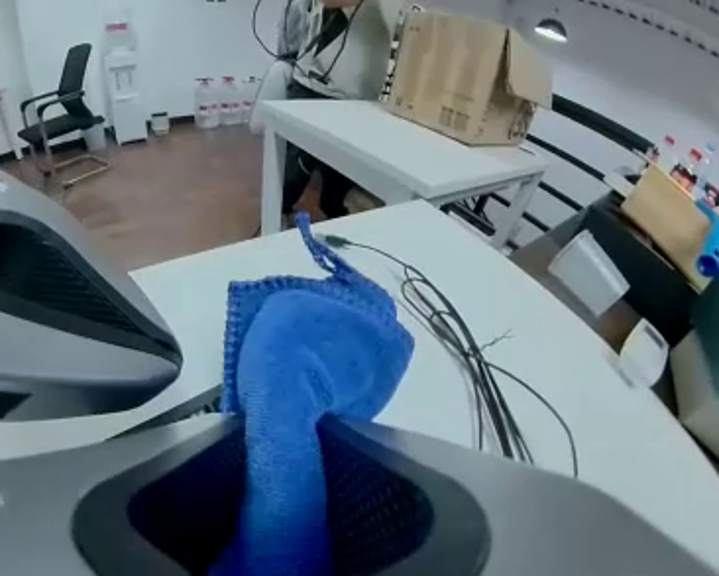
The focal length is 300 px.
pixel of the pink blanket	No pink blanket in this image.
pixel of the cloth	309,358
